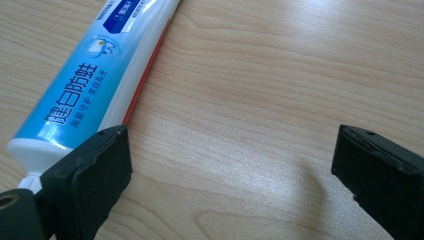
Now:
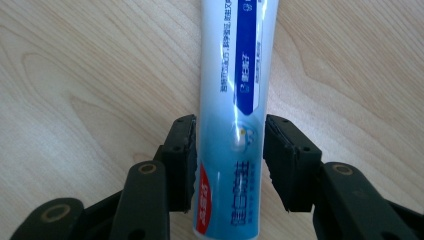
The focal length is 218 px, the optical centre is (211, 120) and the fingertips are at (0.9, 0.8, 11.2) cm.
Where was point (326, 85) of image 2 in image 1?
[221, 29]
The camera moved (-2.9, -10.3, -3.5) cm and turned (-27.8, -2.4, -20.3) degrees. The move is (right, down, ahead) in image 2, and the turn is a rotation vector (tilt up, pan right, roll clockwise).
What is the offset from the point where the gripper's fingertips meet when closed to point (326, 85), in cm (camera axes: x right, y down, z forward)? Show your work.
Match in image 1: (221, 29)
Lens distortion: small
Corrected for the turn = (221, 29) rotated by (27.8, 2.4, 20.3) degrees = (306, -125)
Shift in y = -125 − 85 = -210 px
Pixels from centre = -125 − 120 = -245 px
Depth = (focal length × move down − pixels from centre × move ahead) / shift = (218 × (-10.3) − (-245) × (-3.5)) / (-210) = (-2245.4 − 857.5) / (-210) = -3102.9 / (-210) = 14.8 cm
Right of the camera = (x − centre x) × depth / focal length = (326 − 211) × 14.8 / 218 = 7.8 cm
Down from the camera = (y − centre y) × depth / focal length = (85 − 120) × 14.8 / 218 = -2.4 cm
Offset = (right, down, depth) − fingertips = (7.8, -2.4, 14.8) − (0.9, 0.8, 11.2) = (6.9, -3.2, 3.6) cm
Would closing now pinch that exact spot? no
